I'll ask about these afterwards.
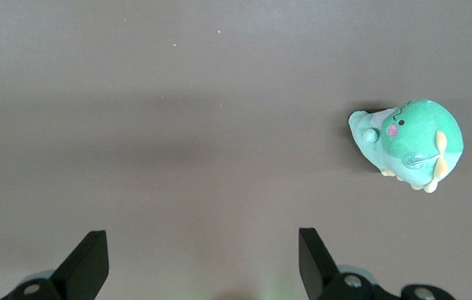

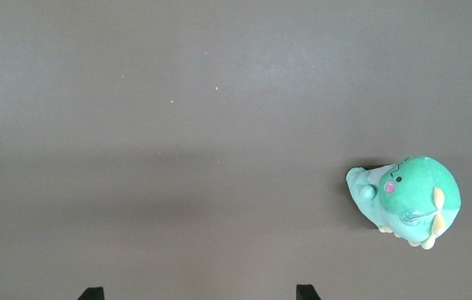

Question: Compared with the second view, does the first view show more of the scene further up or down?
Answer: Down.

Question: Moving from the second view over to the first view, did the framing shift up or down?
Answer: Down.

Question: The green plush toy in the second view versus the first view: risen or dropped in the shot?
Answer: Dropped.

